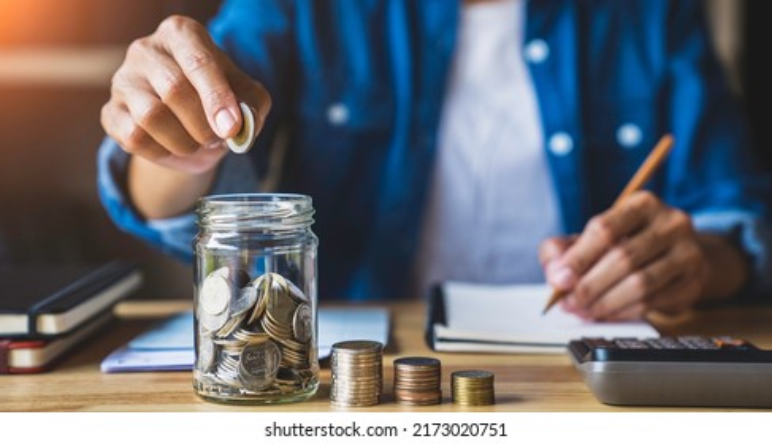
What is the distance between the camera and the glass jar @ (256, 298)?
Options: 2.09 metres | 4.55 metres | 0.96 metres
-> 0.96 metres
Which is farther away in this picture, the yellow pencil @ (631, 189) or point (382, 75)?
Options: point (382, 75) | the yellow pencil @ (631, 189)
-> point (382, 75)
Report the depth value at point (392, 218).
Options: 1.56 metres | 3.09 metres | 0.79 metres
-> 1.56 metres
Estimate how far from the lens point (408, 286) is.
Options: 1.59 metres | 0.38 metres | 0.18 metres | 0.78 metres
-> 1.59 metres
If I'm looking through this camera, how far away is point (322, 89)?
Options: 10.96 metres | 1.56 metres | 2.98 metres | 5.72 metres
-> 1.56 metres
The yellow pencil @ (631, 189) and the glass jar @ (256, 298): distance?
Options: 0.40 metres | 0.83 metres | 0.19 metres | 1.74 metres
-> 0.40 metres
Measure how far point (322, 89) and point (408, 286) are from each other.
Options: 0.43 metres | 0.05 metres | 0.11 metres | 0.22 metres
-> 0.22 metres
